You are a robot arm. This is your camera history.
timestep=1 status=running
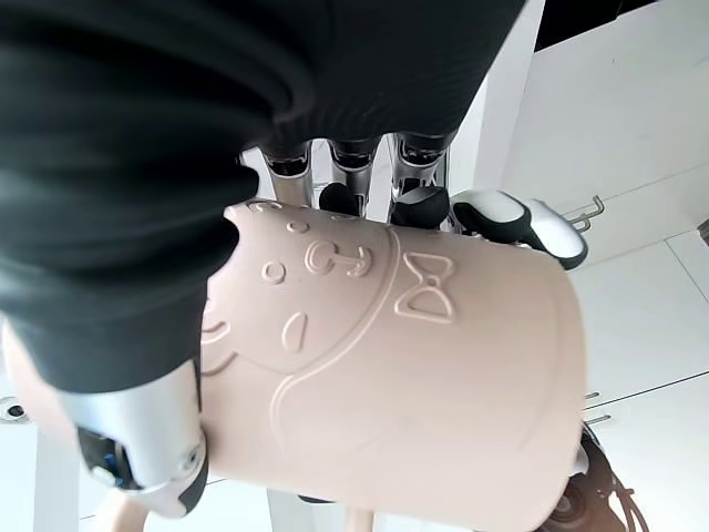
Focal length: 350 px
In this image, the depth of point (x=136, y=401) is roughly 64 mm.
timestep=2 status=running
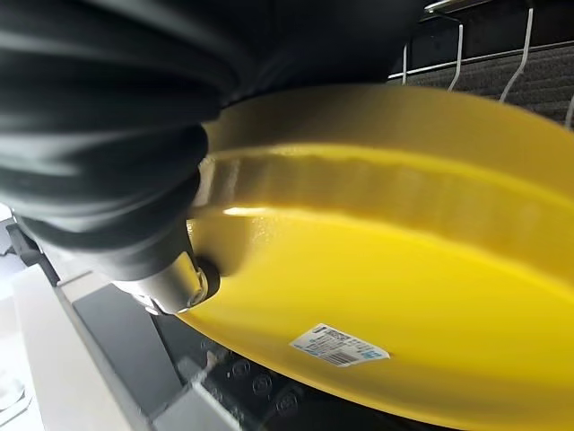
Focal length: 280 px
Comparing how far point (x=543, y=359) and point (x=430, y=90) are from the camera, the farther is point (x=543, y=359).
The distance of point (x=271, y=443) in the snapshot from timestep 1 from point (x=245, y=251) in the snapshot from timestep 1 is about 55 mm.
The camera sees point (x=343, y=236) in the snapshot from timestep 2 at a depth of 92 mm.
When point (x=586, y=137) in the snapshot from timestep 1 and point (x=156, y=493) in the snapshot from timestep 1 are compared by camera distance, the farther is point (x=586, y=137) in the snapshot from timestep 1.
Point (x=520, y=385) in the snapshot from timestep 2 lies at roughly 131 mm from the camera.
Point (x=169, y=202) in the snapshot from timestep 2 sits 61 mm from the camera.
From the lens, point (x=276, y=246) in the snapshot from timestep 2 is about 106 mm away.
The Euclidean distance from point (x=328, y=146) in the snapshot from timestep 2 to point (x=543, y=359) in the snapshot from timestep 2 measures 128 mm.
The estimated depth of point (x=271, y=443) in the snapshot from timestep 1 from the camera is 94 mm.
